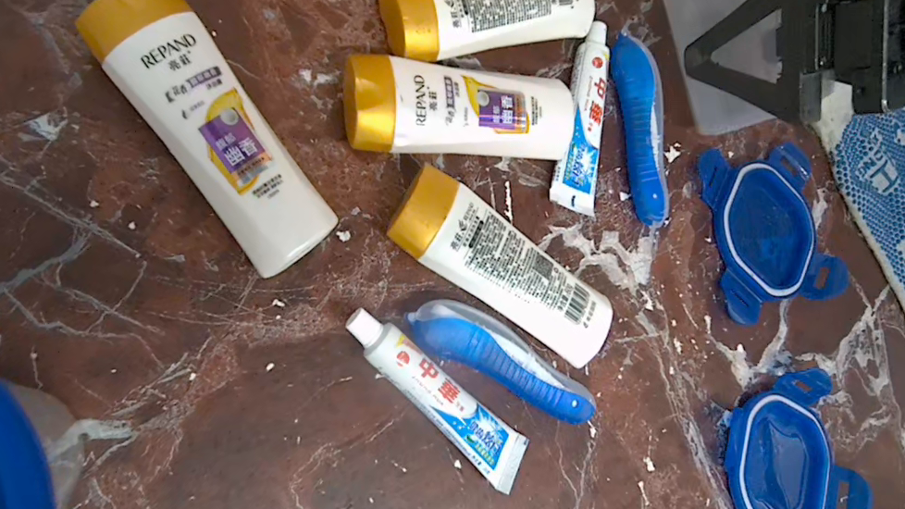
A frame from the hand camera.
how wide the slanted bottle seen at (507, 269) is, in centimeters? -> Around 3.6 cm, I'd say.
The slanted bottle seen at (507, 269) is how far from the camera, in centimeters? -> Its depth is about 29.4 cm.
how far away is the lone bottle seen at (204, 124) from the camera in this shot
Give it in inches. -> Depth: 9.6 in.
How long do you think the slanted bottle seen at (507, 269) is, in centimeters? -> Roughly 11.9 cm at its longest.
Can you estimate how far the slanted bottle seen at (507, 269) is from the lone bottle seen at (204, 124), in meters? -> Roughly 0.143 m.
